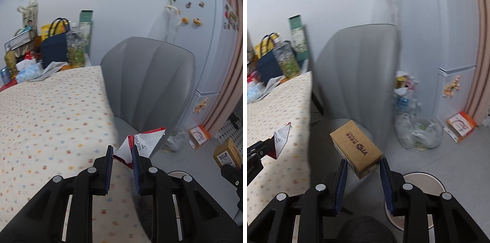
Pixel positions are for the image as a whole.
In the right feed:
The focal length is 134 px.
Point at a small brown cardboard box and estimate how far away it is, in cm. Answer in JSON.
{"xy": [355, 148], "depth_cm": 11.3}
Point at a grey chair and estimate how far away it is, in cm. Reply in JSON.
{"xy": [353, 70], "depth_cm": 53.4}
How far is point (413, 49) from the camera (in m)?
0.808
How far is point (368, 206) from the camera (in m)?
0.791
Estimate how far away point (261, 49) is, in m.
0.494
